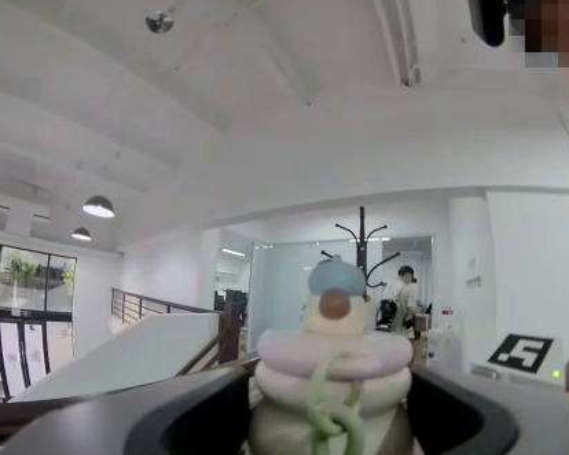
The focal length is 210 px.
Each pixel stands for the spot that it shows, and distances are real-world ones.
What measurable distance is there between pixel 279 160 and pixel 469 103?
2.102 meters

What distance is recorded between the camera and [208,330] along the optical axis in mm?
2237

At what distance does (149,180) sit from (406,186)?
5.013 m

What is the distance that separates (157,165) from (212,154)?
4.693ft

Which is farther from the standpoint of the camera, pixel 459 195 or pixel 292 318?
pixel 292 318

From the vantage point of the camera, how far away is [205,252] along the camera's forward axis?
137.53 inches

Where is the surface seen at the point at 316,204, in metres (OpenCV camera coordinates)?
(0.311, -0.234, 2.032)

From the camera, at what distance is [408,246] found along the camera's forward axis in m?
3.313

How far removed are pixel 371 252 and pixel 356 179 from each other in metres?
2.016

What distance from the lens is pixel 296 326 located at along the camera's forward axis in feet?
12.219

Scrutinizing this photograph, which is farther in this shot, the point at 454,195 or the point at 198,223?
the point at 198,223

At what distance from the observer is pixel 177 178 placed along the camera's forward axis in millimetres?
4026

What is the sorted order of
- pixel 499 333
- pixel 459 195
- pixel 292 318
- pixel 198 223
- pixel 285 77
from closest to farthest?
pixel 499 333, pixel 459 195, pixel 285 77, pixel 198 223, pixel 292 318

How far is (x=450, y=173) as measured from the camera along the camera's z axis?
4.451 feet

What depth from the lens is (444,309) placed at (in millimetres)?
2071

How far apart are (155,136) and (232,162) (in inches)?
63.70

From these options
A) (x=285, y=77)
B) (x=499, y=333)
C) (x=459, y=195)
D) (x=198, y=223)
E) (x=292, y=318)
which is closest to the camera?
(x=499, y=333)

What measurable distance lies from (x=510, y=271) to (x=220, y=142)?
4022 mm

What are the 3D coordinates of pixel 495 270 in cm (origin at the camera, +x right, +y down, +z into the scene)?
(148.7, 23.7, 99.1)

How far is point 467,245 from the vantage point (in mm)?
1703

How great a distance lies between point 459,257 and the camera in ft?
6.567

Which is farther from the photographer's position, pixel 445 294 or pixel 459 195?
pixel 445 294

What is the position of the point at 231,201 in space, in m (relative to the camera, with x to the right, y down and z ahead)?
(-0.688, -0.346, 2.757)
